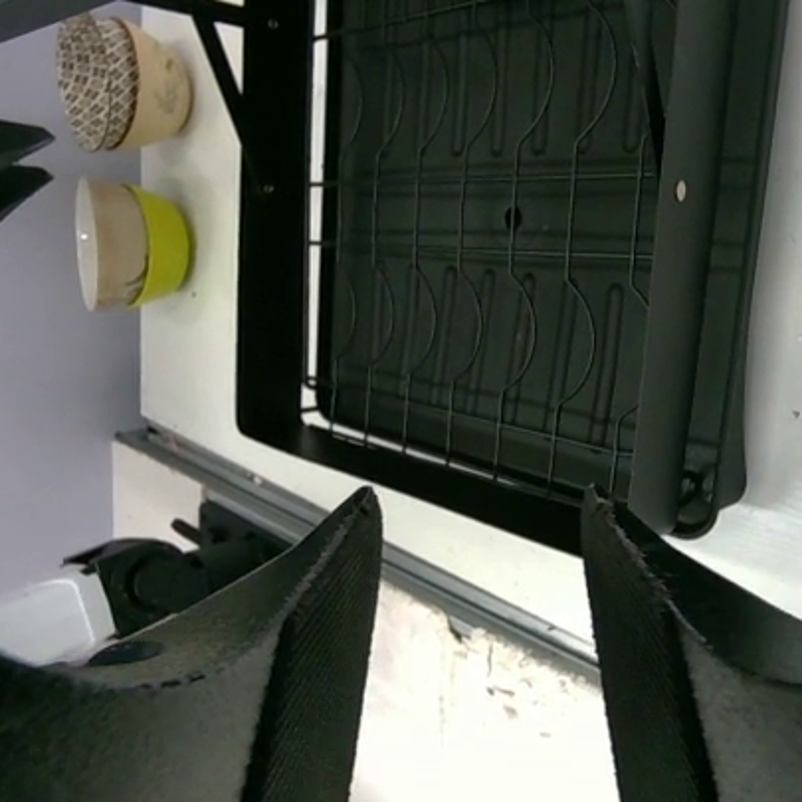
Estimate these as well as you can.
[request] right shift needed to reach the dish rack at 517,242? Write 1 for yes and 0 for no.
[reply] 1
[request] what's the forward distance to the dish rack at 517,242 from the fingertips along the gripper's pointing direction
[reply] 26 cm forward.
